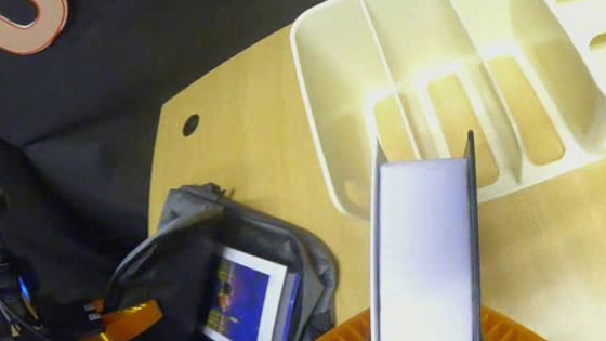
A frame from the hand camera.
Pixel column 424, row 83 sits 42.6 cm from the camera.
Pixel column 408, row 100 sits 42.7 cm from the camera.
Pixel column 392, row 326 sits 10.5 cm from the camera.
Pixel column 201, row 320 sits 45.7 cm from the camera.
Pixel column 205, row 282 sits 45.5 cm from the camera.
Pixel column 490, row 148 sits 35.6 cm from the camera.
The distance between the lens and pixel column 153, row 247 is 37.8 cm.
